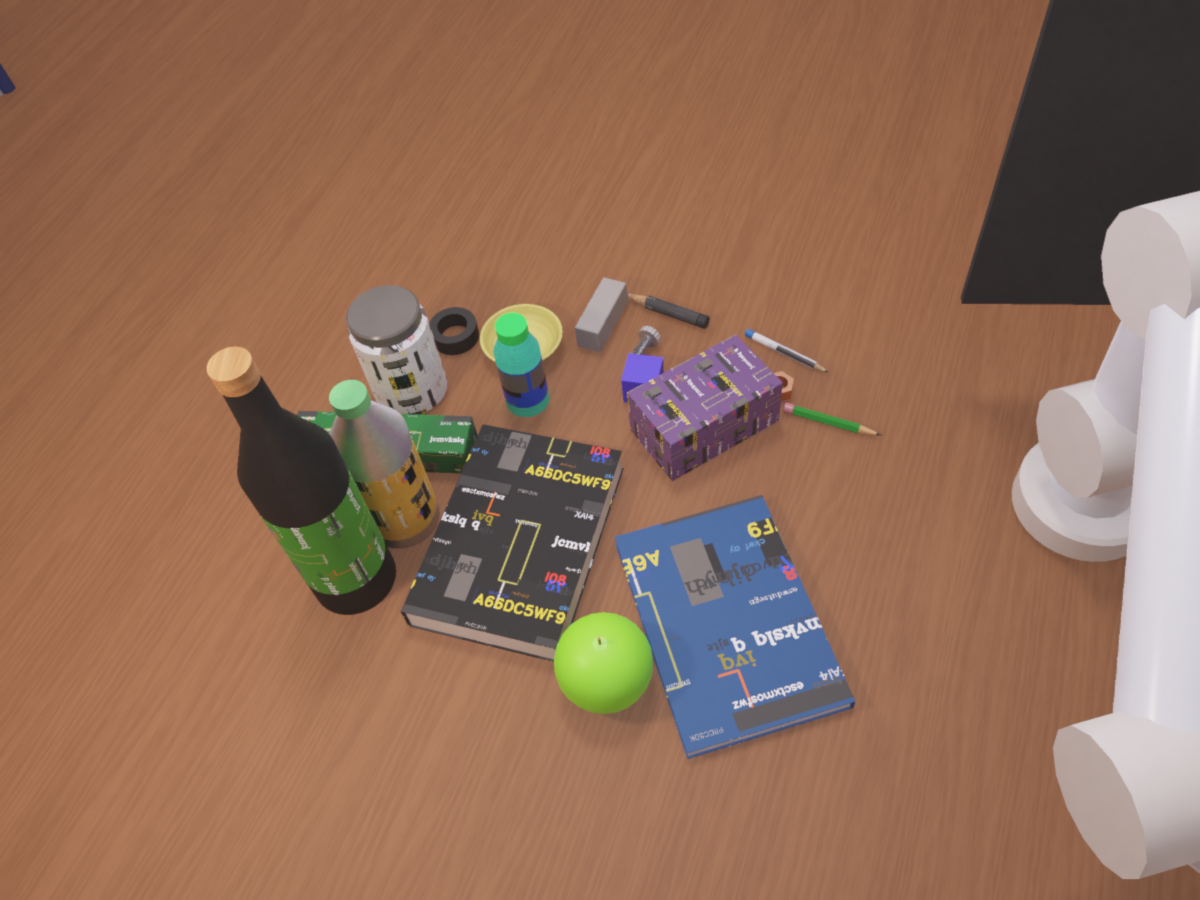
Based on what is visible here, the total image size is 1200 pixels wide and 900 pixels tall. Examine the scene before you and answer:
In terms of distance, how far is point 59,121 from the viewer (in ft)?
4.476

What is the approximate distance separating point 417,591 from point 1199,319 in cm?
61.7

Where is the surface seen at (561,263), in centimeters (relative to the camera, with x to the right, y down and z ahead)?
(-4.3, -20.9, 112.9)

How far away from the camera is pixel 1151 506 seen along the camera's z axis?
617 mm

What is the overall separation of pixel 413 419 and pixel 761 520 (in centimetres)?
34.5

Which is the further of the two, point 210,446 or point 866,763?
point 210,446

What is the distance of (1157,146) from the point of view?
749 mm

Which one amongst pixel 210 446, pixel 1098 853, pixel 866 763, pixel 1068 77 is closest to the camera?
pixel 1098 853

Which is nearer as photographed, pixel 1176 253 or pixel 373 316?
pixel 1176 253

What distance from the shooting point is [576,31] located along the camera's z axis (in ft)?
4.552

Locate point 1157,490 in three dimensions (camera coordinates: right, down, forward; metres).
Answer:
(0.341, 0.025, 0.616)

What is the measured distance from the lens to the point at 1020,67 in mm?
1263

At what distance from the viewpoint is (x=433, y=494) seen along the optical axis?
929mm

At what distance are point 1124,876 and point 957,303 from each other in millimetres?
616

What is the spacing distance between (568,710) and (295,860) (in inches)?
9.37

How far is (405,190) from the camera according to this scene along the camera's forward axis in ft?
4.012

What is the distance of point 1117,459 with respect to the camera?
760 millimetres
